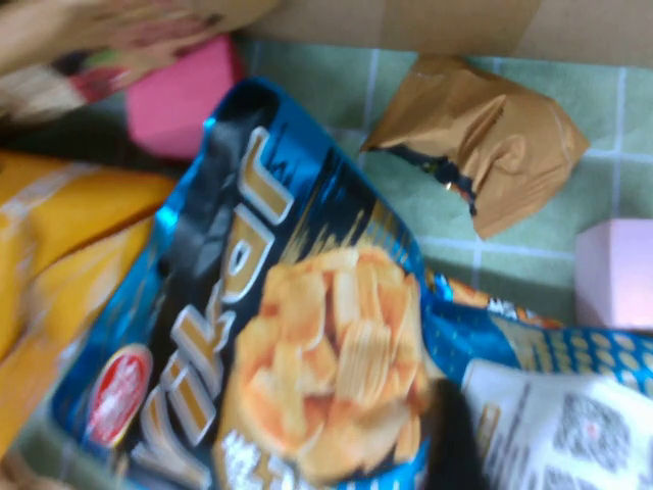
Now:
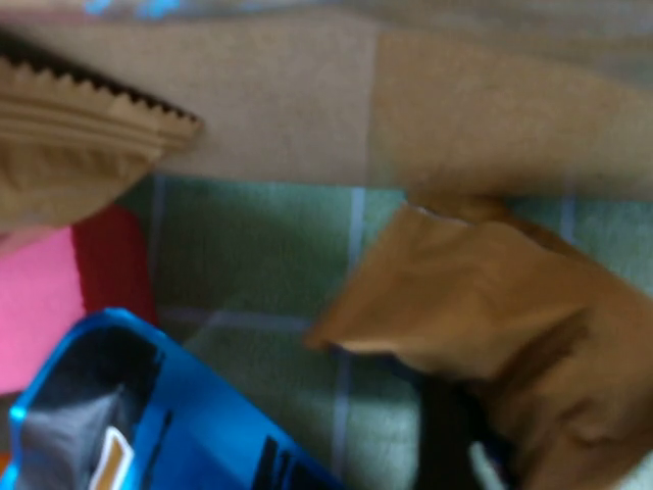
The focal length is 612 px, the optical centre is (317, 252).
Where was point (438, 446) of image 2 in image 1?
on the gripper
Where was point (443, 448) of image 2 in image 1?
on the gripper
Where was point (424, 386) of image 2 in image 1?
on the gripper
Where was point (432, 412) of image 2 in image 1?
on the gripper
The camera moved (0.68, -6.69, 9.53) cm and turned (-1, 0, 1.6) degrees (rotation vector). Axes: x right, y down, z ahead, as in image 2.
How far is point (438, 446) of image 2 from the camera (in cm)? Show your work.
Match in image 1: it moves with the camera, so can't triangulate
Depth by eye ~ 8.9 cm
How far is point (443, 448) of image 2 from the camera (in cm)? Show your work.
Match in image 1: it moves with the camera, so can't triangulate
Depth by eye ~ 8.9 cm
